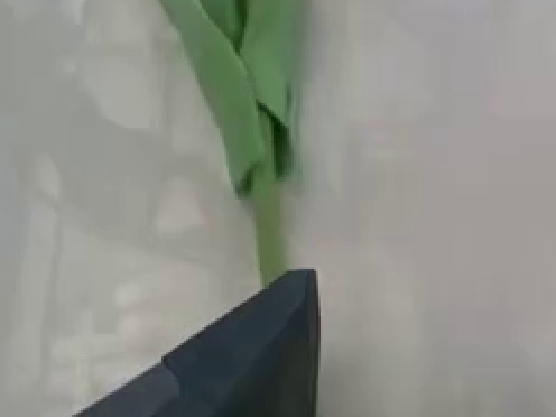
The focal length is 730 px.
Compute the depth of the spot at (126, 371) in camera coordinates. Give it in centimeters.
Maybe 12.6 centimeters.

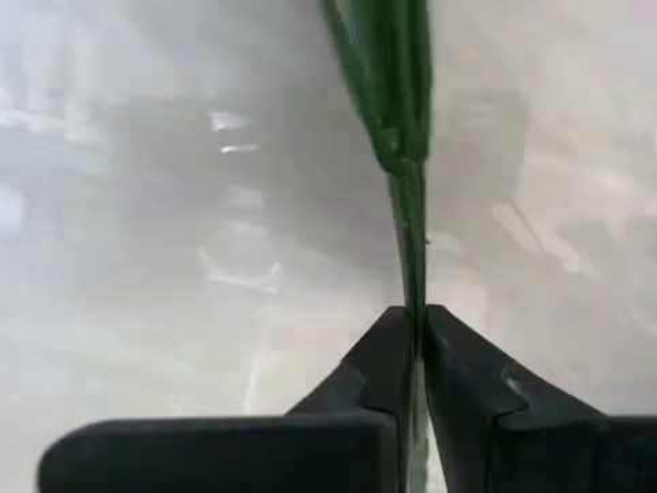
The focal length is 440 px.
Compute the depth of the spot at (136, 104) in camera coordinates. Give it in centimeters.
Maybe 10.2 centimeters.

